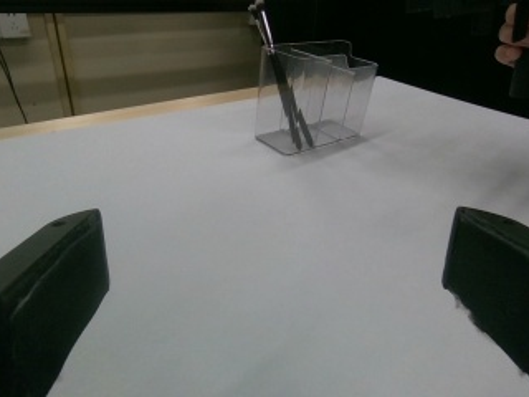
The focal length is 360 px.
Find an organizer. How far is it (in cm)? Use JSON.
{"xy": [316, 81], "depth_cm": 34.7}
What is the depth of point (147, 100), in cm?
158.6
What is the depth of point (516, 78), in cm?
35.8
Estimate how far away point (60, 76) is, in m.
1.341
